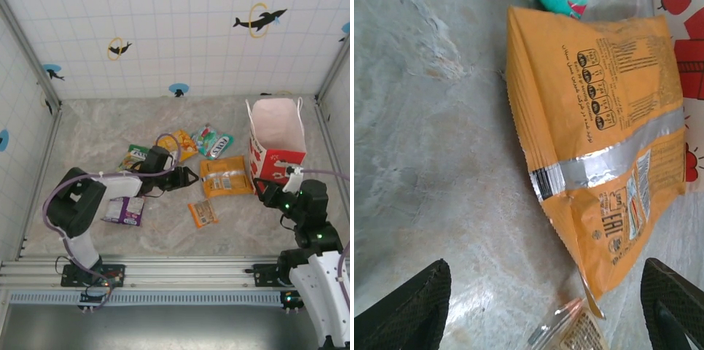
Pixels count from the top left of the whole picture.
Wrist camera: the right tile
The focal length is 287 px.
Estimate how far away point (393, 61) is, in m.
0.107
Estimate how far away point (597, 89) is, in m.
0.138
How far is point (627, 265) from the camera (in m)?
0.170
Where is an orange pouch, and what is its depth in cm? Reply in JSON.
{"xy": [600, 131], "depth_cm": 14.1}
